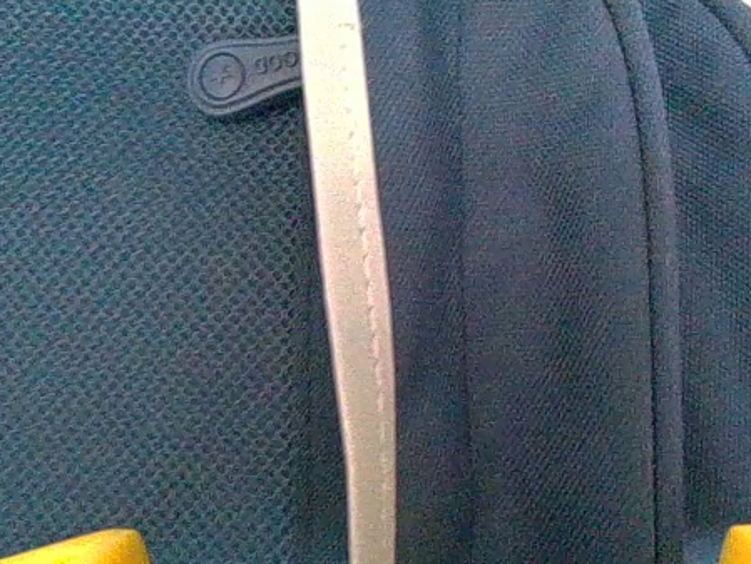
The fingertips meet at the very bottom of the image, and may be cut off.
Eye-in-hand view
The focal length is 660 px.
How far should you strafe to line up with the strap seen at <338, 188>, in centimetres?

Left by 1.3 centimetres.

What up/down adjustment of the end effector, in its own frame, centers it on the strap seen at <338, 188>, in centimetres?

Up by 4.9 centimetres.

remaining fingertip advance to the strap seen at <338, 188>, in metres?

0.017 metres.

